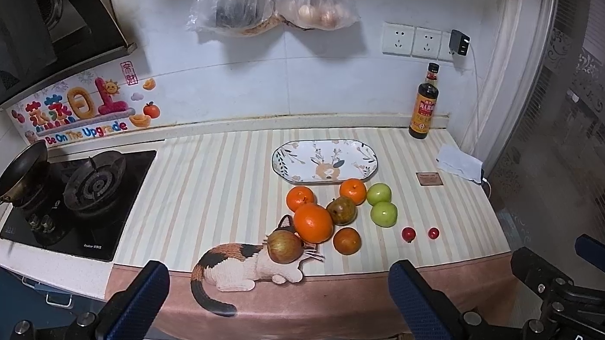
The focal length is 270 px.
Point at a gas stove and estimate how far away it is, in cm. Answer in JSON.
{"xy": [77, 211], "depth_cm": 66.8}
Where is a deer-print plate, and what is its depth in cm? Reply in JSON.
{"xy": [299, 160], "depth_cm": 73.4}
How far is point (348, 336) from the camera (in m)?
0.53
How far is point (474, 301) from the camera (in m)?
0.46
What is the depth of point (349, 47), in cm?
64.3
